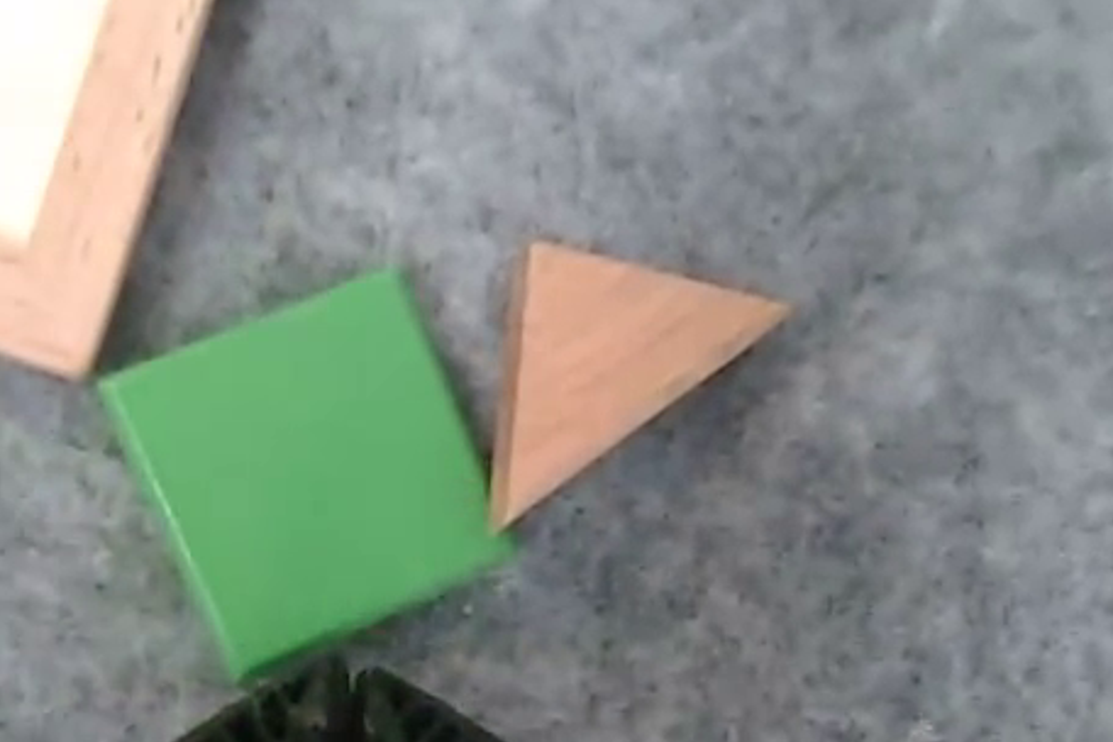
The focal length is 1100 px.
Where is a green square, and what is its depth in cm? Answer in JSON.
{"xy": [303, 472], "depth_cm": 11.9}
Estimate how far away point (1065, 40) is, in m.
0.14
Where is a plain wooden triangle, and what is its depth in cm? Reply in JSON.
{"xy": [601, 347], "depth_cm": 12.6}
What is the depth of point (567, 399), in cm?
12.5
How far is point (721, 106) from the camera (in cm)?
13.8
